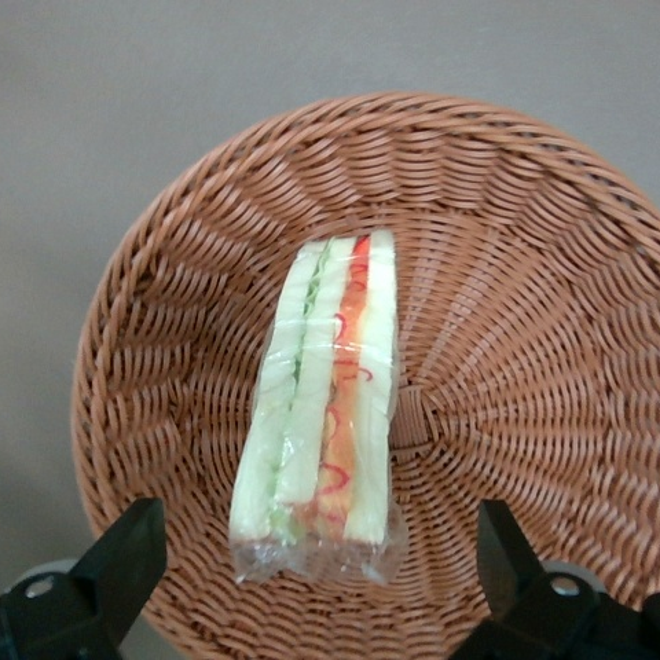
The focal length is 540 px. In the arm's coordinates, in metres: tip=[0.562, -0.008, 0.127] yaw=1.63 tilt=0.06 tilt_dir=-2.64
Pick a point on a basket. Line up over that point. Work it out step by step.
Basket: pixel (567, 330)
Where the gripper would land: (326, 504)
Error right in the picture ≈ 0.114 m
Error up in the picture ≈ 0.042 m
Picture right, in the arm's axes = (cos(yaw), sin(yaw)) = (cos(1.63), sin(1.63)) = (-0.059, 0.998)
Picture up, in the arm's axes = (-sin(yaw), cos(yaw)) = (-0.998, -0.059)
Move = error right * picture right + error up * picture up = 0.114 * (-0.059, 0.998) + 0.042 * (-0.998, -0.059) = (-0.049, 0.111) m
New position = tip + move = (0.562, -0.008) + (-0.049, 0.111) = (0.513, 0.103) m
Distance to move = sqrt((-0.049)^2 + 0.111^2) = 0.121 m
Already lined up (within 0.02 m)? 0.121 >= 0.02, so no
